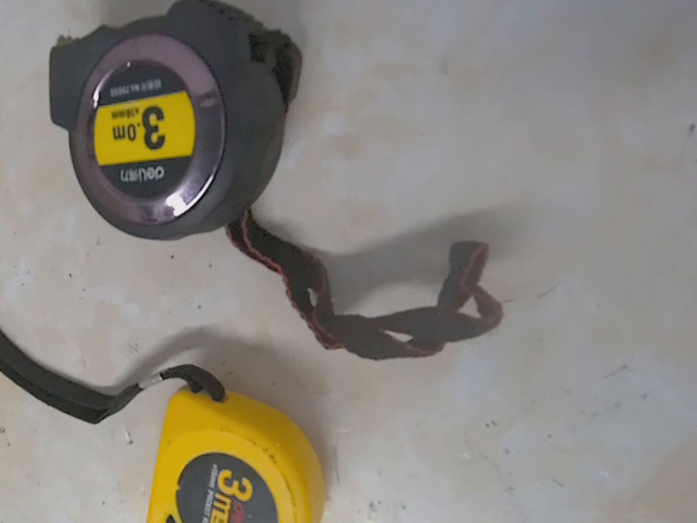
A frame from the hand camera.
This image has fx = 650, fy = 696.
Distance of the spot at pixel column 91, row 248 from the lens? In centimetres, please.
22.0 cm, roughly.
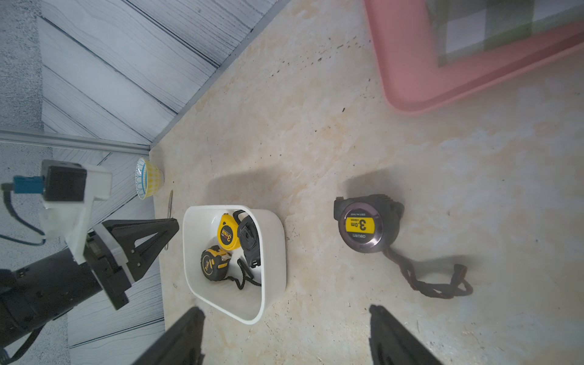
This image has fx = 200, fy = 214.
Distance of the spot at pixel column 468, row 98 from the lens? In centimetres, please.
18.9 cm, roughly.
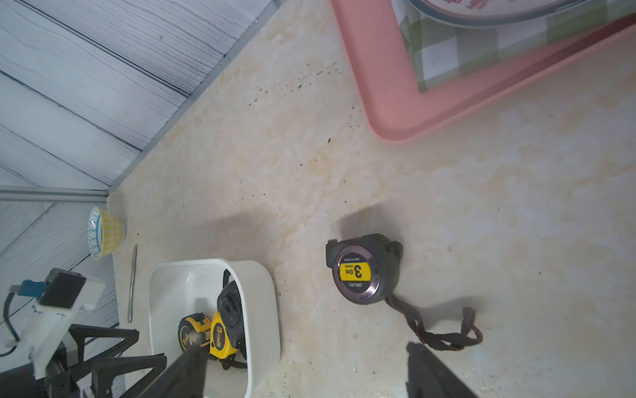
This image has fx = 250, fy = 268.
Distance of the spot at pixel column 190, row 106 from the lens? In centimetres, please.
45.2 cm, roughly.
